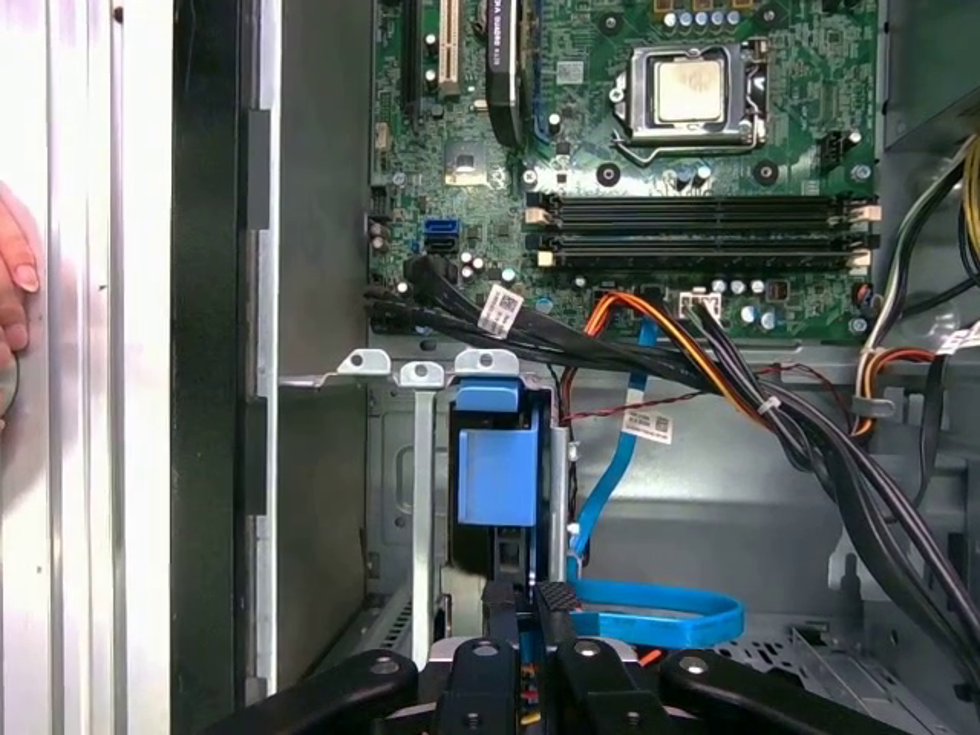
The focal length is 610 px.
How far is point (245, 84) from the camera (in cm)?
15.9
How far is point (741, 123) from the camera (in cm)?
29.0
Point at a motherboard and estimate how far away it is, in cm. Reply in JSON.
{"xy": [671, 152], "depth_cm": 29.5}
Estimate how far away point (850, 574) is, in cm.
25.0
